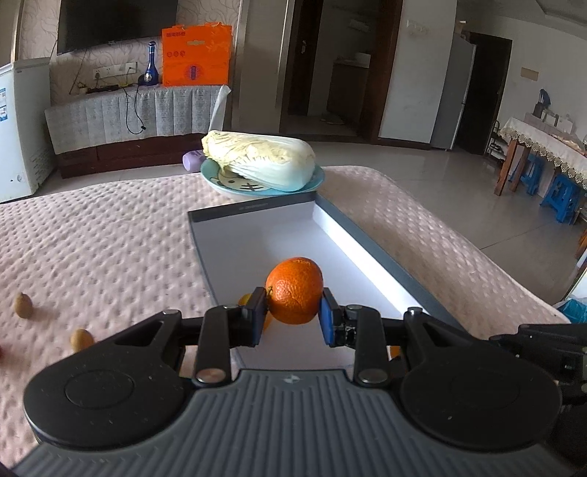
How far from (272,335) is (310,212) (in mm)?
197

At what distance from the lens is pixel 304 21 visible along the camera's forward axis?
2.587 metres

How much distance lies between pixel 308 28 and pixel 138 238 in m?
3.417

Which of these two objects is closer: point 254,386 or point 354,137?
point 254,386

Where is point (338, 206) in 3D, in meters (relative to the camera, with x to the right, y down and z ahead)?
(0.073, -0.038, 0.431)

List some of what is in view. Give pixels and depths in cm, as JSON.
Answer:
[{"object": "cabbage", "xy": [261, 160], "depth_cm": 40.4}, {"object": "blue plate", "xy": [316, 182], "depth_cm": 43.3}, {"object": "white floor", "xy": [422, 177], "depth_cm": 209.1}]

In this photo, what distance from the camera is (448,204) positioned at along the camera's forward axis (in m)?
1.754

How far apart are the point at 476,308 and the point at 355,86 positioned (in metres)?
3.091

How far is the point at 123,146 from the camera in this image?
4.610 feet

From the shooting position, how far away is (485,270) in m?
0.326

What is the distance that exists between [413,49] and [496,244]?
1.932 meters

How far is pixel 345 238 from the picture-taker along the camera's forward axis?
32.8 centimetres

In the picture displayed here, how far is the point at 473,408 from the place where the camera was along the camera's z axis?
40 mm

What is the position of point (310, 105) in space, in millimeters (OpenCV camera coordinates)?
(234, -1610, 3276)

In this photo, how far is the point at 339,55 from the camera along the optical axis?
296.1 cm

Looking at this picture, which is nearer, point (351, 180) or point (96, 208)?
point (96, 208)

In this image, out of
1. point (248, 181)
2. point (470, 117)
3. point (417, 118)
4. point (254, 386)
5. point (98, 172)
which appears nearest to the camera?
point (254, 386)

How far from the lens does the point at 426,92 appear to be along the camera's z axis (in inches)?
92.59
